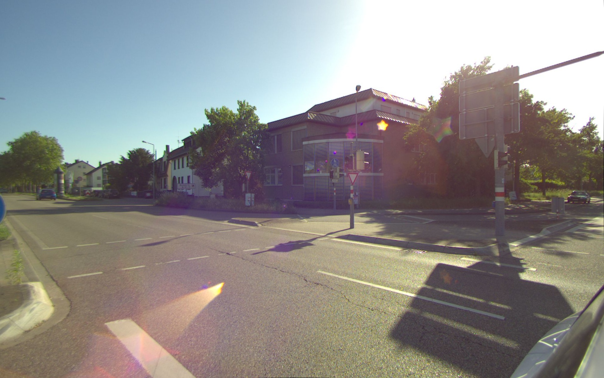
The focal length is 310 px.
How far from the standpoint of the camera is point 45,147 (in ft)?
249

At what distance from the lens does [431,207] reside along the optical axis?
79.5 ft

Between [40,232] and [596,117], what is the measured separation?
55675 millimetres

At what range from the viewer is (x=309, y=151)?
32.3 metres

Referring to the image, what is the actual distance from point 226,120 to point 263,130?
4.29 m

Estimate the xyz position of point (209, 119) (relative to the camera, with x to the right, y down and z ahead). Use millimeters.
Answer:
(-9795, -7058, 34611)

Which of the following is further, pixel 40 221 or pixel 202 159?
pixel 202 159

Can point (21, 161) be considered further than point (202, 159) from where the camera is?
Yes

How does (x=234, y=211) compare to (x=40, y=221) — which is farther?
(x=234, y=211)

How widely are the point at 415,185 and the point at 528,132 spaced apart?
379 inches

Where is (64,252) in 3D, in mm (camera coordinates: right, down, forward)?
(-5401, 1484, 7240)

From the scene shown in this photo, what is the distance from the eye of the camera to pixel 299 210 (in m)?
21.7

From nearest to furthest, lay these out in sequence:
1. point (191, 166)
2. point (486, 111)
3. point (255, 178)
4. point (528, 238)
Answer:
1. point (528, 238)
2. point (486, 111)
3. point (255, 178)
4. point (191, 166)

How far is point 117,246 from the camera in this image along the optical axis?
25.9ft

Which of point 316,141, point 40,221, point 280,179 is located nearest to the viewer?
point 40,221

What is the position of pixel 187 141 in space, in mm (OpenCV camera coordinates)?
(-17596, -6765, 49811)

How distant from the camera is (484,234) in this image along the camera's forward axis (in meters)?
10.5

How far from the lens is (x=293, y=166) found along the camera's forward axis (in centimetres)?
3513

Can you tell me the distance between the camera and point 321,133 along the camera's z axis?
3424 cm

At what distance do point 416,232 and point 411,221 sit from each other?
4163 millimetres

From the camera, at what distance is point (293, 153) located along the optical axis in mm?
35021

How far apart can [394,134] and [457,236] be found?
26.3 meters

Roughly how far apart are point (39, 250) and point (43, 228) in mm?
4891
